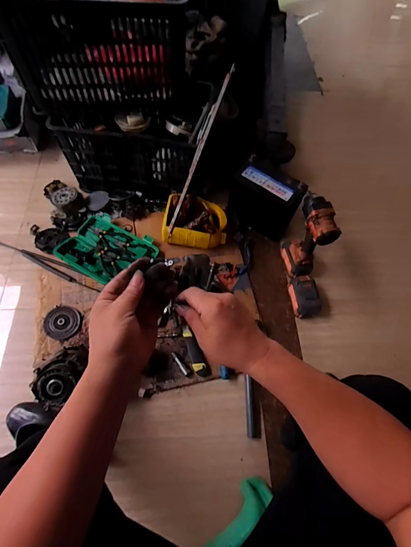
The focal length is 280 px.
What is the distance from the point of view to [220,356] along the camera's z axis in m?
0.323

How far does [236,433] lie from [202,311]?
63.0cm

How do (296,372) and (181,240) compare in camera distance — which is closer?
(296,372)

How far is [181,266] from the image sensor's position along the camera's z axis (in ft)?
3.189

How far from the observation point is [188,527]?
70.7 centimetres

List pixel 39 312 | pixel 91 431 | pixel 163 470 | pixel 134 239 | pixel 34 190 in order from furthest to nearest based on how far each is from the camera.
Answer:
pixel 34 190 → pixel 134 239 → pixel 39 312 → pixel 163 470 → pixel 91 431

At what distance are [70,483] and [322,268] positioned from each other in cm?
99.1

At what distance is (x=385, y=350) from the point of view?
93.3 cm

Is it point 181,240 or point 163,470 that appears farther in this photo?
point 181,240

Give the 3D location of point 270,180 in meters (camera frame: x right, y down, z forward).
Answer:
(0.219, -0.305, 0.927)

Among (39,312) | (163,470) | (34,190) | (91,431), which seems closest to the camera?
(91,431)

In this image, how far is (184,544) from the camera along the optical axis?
690 mm

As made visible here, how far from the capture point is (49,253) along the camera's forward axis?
0.986 m

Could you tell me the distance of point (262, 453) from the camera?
0.770 metres

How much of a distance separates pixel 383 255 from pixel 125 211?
39.10 inches

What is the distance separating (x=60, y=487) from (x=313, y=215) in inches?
30.74

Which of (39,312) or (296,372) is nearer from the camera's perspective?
(296,372)

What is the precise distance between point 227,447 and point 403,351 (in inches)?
25.82

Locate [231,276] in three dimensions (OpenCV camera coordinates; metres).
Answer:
(0.095, 0.014, 0.988)

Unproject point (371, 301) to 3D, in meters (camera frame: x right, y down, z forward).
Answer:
(0.576, 0.100, 0.955)

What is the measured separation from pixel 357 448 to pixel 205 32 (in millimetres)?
1550

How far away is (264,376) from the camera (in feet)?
1.030

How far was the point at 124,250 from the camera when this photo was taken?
100.1cm
